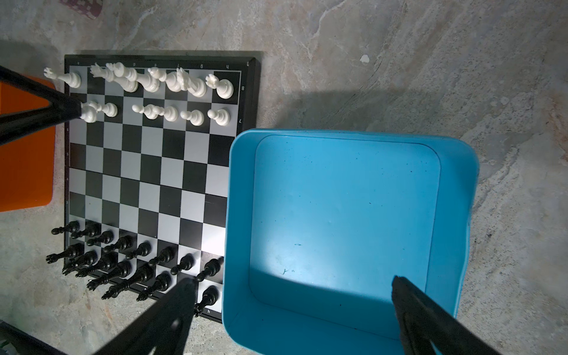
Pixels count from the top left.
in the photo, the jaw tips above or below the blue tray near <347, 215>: below
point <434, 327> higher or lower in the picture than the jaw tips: lower
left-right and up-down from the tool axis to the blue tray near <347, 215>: 5.9 cm to the right, 3.9 cm down
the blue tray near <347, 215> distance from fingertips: 12.5 cm
